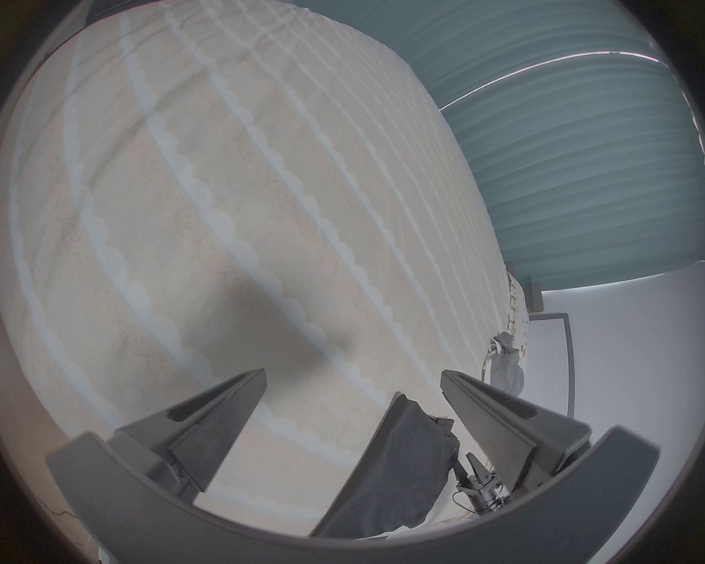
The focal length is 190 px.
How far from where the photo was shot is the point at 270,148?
0.483 ft

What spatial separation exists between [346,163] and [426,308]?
233 millimetres

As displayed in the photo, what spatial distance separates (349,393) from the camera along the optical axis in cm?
17.4

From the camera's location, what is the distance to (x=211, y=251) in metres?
0.114

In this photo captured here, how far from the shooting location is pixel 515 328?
2.813 feet

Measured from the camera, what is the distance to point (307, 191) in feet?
0.556

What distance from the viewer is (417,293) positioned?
0.267 meters

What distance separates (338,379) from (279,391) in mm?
57

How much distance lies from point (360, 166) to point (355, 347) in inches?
8.55

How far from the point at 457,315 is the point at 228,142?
0.448 meters

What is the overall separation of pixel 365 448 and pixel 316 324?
16.5 cm

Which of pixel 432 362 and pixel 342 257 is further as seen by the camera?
pixel 432 362

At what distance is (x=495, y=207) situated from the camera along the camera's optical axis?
115.9 centimetres

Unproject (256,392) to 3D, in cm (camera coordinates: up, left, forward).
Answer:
(-5.5, 4.7, 8.1)

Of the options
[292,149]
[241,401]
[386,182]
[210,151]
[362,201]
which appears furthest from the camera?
[386,182]

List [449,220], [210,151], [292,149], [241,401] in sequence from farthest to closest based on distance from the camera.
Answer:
1. [449,220]
2. [292,149]
3. [210,151]
4. [241,401]

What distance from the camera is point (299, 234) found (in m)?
0.160

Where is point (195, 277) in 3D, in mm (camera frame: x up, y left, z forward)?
(3, 105, 106)

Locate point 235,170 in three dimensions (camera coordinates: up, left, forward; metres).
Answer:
(0.090, 0.094, 0.127)

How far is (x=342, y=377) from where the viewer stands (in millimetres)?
171

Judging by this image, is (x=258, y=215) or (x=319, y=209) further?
(x=319, y=209)

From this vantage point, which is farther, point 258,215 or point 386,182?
point 386,182
